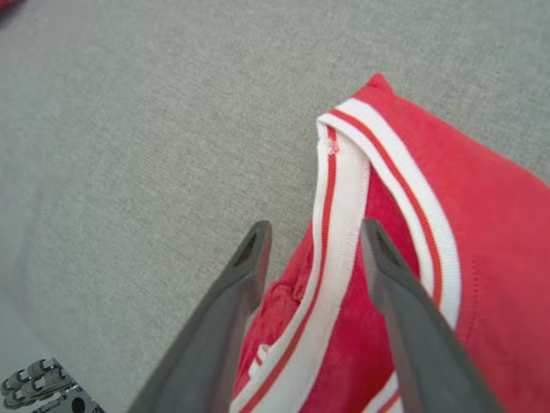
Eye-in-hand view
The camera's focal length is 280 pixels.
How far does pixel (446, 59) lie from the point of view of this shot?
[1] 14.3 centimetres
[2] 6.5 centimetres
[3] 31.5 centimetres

[1] 14.3 centimetres

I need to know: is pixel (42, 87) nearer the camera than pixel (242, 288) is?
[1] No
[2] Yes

[1] No

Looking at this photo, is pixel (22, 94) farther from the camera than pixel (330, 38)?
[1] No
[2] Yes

[2] Yes

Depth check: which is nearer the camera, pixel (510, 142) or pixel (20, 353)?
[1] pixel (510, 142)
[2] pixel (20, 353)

[1] pixel (510, 142)

